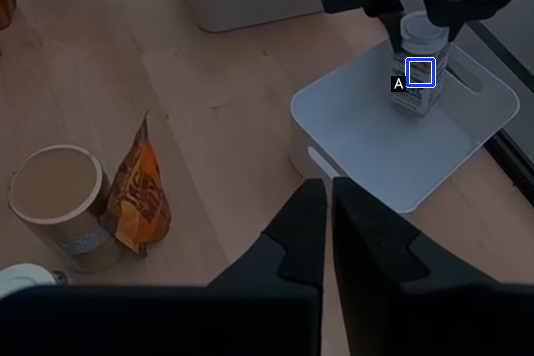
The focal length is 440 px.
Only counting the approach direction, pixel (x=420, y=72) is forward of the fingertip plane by 30.6 centimeters.
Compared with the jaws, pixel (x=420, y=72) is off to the right.
